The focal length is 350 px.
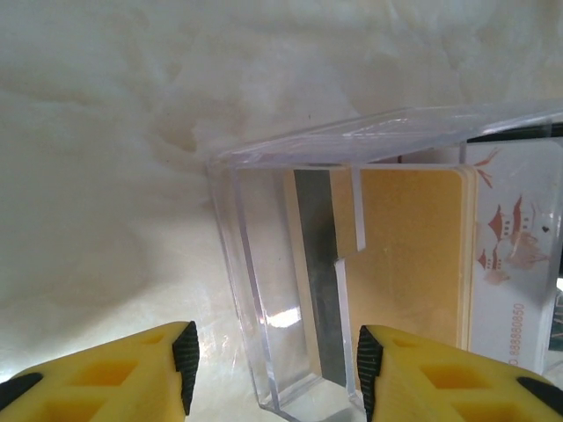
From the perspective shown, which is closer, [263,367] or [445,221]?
[445,221]

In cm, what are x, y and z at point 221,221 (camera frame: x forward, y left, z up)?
(11.4, 1.8, -0.2)

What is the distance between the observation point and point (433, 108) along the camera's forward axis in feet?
0.52

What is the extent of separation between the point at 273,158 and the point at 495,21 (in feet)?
0.48

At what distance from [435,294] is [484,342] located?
3.8cm

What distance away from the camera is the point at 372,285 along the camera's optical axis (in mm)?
104

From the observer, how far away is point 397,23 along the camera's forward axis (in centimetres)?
13.7

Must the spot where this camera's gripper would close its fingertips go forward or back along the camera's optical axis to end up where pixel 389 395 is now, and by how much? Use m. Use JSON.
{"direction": "back", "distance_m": 0.022}

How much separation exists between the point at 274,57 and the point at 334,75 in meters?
0.03

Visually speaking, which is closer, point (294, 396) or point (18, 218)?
point (18, 218)

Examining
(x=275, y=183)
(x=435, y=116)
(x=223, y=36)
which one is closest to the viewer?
(x=223, y=36)

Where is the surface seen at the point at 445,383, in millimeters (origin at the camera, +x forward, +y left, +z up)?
(70, -35, -35)

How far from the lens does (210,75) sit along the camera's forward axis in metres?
0.10

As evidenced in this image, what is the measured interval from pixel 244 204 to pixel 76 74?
0.06 meters

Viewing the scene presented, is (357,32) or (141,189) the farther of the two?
(357,32)

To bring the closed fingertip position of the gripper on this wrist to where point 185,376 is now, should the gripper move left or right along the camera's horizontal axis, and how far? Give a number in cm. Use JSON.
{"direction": "left", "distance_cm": 2.3}

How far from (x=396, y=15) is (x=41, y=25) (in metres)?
0.12

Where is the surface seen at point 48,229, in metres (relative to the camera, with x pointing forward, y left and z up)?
(0.088, 0.059, -0.004)

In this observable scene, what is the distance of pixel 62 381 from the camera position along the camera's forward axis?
0.06 meters

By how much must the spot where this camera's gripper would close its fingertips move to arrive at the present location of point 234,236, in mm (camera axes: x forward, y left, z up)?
(24, 15, 27)

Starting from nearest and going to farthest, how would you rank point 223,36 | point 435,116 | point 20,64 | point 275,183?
point 20,64, point 223,36, point 275,183, point 435,116

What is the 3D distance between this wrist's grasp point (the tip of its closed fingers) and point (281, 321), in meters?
0.04

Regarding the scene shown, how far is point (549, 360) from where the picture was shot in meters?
0.11

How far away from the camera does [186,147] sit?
103 mm

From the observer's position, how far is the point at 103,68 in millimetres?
88

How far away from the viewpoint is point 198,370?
121mm
